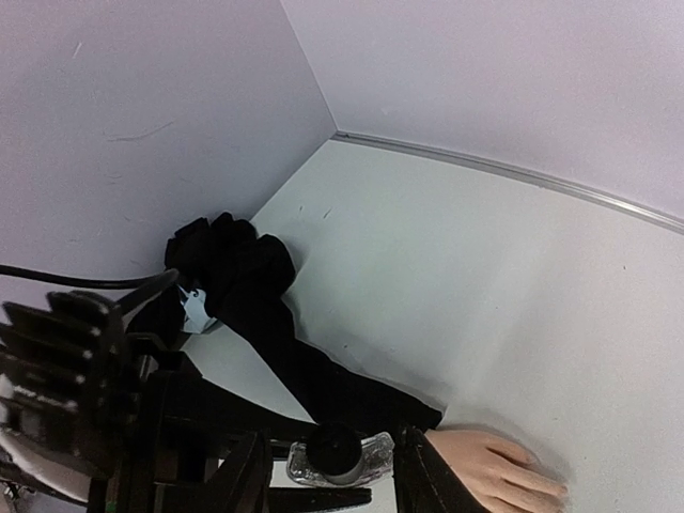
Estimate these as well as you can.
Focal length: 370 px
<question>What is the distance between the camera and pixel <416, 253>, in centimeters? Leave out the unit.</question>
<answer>53.2</answer>
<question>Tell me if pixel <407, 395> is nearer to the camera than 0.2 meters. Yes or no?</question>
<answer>No</answer>
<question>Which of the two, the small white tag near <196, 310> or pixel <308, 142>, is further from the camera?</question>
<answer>pixel <308, 142></answer>
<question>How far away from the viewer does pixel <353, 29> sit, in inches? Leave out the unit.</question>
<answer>22.5</answer>
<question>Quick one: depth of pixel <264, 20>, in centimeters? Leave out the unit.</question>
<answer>60.4</answer>
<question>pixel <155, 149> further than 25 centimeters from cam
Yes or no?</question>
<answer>Yes</answer>
